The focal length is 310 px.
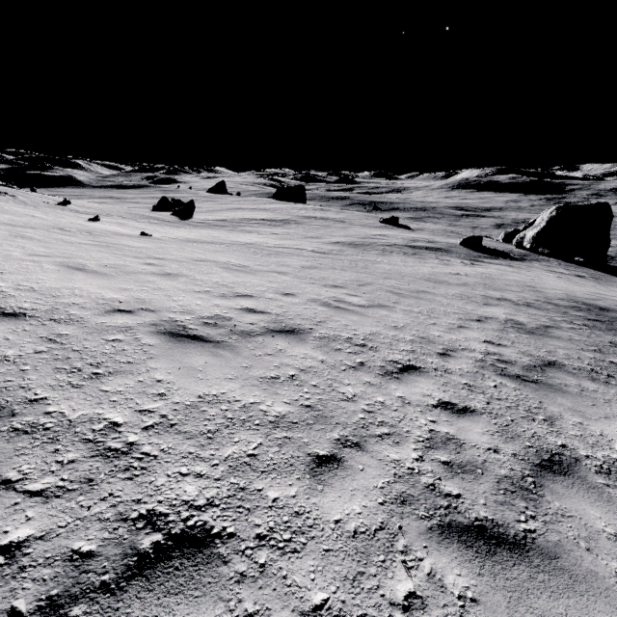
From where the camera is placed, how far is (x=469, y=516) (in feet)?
8.69

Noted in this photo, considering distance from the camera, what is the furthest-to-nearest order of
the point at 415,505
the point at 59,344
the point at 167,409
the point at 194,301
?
the point at 194,301 > the point at 59,344 > the point at 167,409 > the point at 415,505

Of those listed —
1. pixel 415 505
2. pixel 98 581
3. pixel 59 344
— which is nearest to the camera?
pixel 98 581

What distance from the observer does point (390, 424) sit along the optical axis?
366cm

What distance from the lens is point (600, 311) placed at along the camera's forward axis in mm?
13266

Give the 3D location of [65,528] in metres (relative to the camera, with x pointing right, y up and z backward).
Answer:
(-1.49, -1.35, -1.89)

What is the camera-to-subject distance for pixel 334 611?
179cm

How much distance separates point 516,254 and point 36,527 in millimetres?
37431

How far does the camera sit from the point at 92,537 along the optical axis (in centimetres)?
188

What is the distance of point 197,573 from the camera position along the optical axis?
1.82m

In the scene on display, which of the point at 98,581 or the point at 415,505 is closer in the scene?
the point at 98,581

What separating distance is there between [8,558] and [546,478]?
14.9ft

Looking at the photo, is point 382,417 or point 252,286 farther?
point 252,286

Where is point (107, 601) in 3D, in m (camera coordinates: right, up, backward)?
(-1.06, -1.54, -1.62)

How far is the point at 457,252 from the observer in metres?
27.9

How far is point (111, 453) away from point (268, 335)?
3135mm

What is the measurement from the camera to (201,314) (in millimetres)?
5754

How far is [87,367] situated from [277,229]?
97.4 feet

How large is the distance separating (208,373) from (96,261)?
6094 mm

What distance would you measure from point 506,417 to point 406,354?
187cm

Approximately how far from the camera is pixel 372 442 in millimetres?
3277

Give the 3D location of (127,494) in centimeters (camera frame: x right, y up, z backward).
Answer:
(-128, -131, -218)
